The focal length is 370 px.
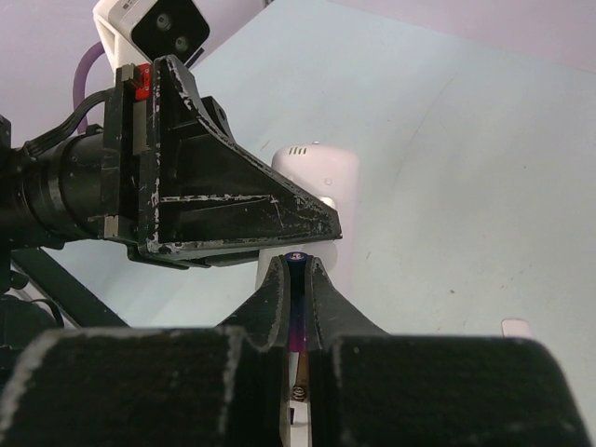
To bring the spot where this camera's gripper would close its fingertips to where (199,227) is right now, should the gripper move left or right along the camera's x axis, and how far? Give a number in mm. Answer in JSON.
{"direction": "left", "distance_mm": 47}

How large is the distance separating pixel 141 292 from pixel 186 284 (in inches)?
2.36

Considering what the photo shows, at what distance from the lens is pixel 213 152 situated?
0.17 metres

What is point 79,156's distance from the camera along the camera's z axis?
18.8 centimetres

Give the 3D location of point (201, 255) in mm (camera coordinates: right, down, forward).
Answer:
(-49, 15, 177)

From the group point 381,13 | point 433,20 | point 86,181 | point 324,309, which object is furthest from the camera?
point 381,13

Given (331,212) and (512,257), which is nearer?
(331,212)

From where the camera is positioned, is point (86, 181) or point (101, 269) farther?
point (101, 269)

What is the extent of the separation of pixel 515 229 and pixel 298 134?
0.33 metres

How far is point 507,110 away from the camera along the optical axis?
1.781ft

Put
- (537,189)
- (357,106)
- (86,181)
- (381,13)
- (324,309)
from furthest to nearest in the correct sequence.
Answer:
(381,13), (357,106), (537,189), (86,181), (324,309)

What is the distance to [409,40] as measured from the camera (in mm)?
649

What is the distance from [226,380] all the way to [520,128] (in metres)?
0.61

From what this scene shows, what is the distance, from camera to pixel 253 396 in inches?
1.87

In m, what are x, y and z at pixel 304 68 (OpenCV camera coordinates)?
(0.003, -0.281, 0.647)

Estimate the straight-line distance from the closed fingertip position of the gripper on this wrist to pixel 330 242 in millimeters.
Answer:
25

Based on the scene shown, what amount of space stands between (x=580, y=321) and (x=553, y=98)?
1.131ft

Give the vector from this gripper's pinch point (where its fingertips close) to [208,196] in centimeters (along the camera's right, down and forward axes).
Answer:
(-4.2, -3.1, 2.0)

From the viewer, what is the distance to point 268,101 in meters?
0.61

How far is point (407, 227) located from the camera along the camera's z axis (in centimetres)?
46.5

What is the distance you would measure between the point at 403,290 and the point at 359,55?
440 mm

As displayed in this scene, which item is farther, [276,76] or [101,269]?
[276,76]

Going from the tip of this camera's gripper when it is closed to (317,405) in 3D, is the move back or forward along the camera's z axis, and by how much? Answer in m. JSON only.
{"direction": "back", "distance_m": 0.093}

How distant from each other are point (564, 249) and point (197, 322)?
1.460 feet

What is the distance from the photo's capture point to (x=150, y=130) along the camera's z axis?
17.2 cm

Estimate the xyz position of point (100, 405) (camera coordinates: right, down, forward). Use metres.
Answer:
(-0.017, 0.015, 0.031)

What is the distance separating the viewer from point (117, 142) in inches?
6.69
